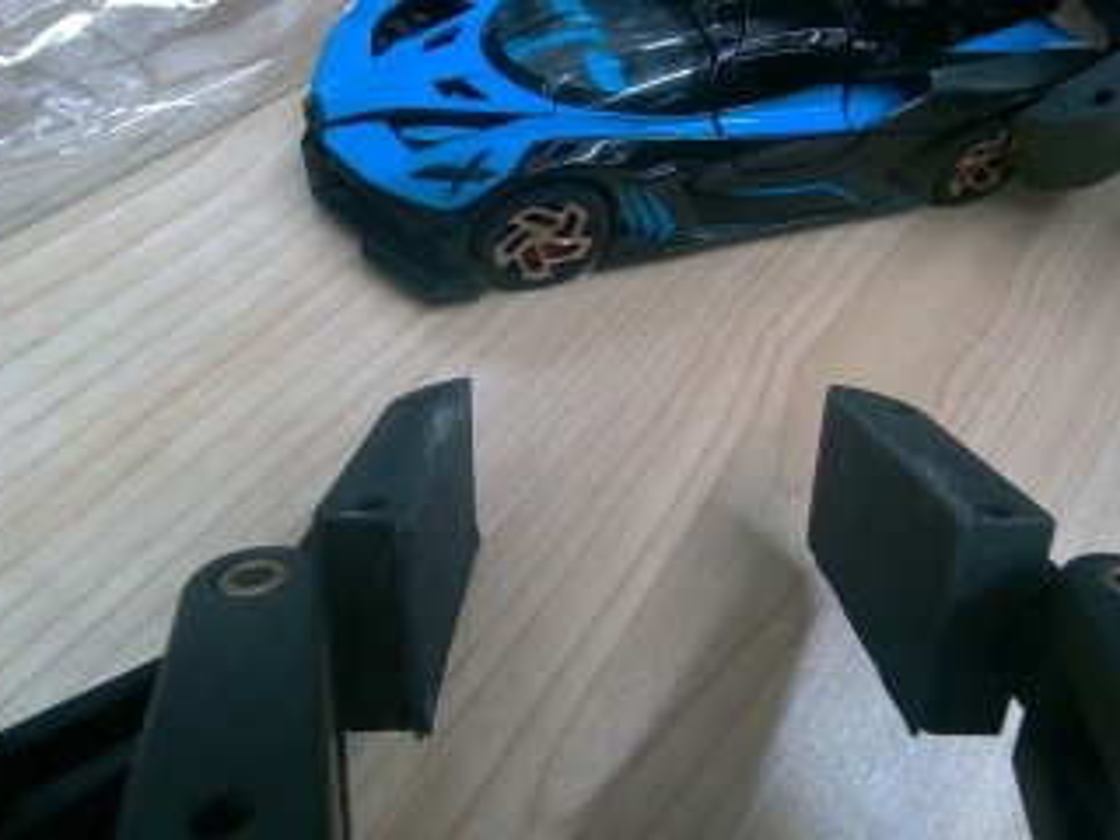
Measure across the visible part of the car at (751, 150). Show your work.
Physical span ≈ 13.2 cm
Endpoints: (302, 150), (1016, 150)
Apparent span = 1016 − 302 = 714 px
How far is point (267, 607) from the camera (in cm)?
6.2
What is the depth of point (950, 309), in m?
0.14
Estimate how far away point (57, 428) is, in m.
0.11
